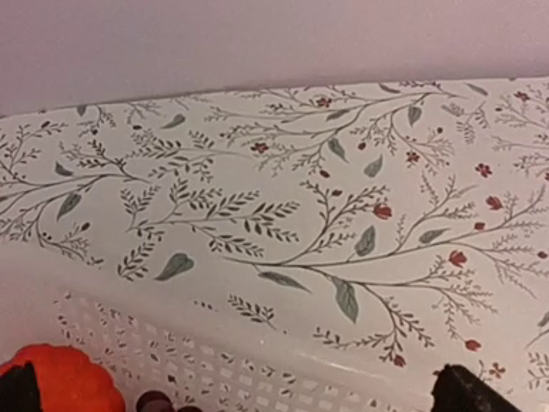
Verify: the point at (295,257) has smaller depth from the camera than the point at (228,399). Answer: Nope.
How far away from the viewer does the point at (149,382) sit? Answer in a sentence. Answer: The range from the camera to the point at (149,382) is 265 mm.
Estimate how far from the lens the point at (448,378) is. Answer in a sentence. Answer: The depth of the point at (448,378) is 95 mm.
